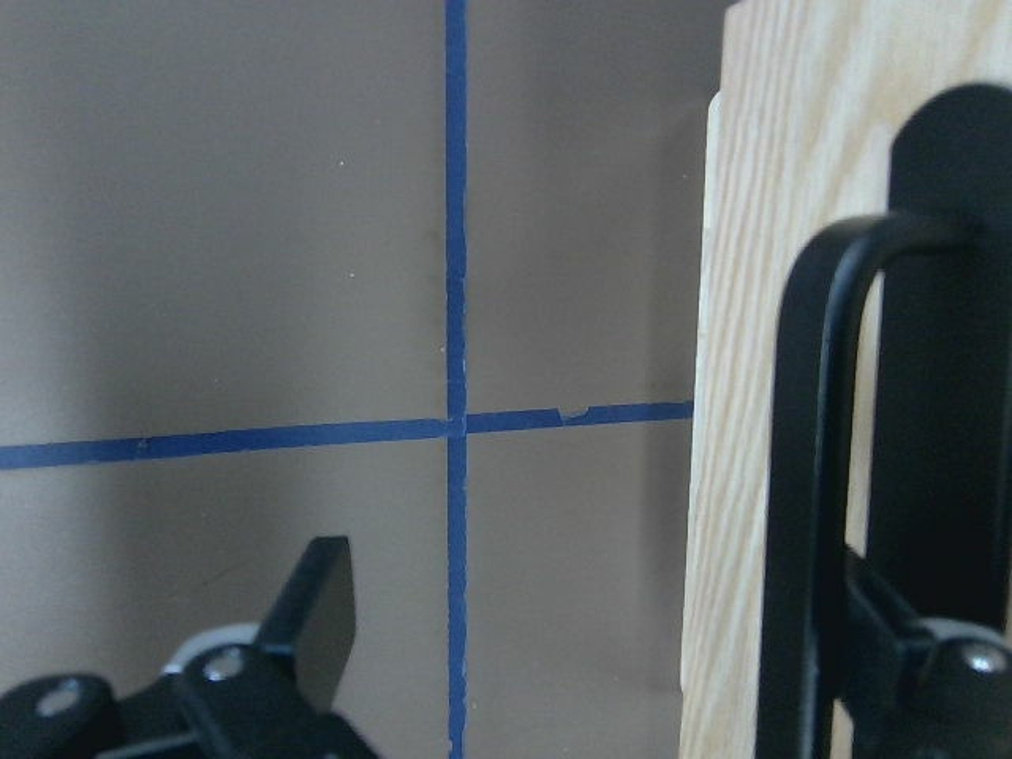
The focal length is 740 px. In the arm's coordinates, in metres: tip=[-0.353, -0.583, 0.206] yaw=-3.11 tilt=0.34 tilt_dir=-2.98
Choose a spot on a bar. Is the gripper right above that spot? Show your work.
Bar: at (807, 475)
Going straight down, the gripper lands at: (409, 393)
Gap right in the picture ≈ 0.023 m
Gap up in the picture ≈ 0.028 m (measured in the arm's xy plane; from this camera angle, the point appears below the landing spot)
Picture right, in the arm's axes = (cos(yaw), sin(yaw)) = (cos(-3.11), sin(-3.11)) = (-1.000, -0.032)
Picture up, in the arm's axes = (-sin(yaw), cos(yaw)) = (0.032, -1.000)
Move = gap right · picture right + gap up · picture up = 0.023 · (-1.000, -0.032) + 0.028 · (0.032, -1.000) = (-0.022, -0.029) m
New position = tip + move = (-0.353, -0.583) + (-0.022, -0.029) = (-0.375, -0.612) m
Distance to move = √((-0.022)² + (-0.029)²) = 0.036 m
Lined up (within 0.02 m)? 0.036 ≥ 0.02, so no
